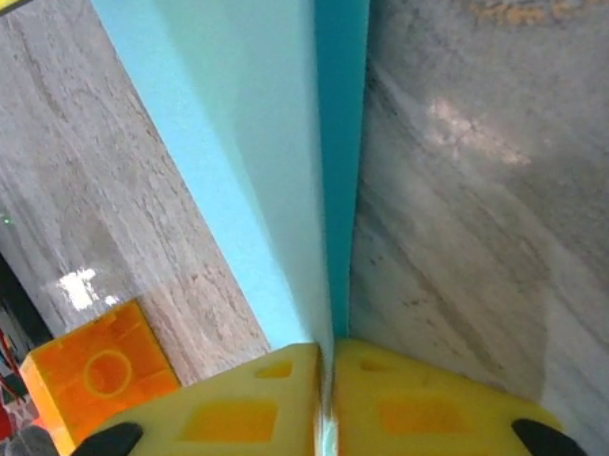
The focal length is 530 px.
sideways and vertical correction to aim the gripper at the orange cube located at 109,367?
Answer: Left by 0.063 m and down by 0.046 m.
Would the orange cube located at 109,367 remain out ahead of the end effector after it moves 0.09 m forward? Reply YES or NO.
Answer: NO.
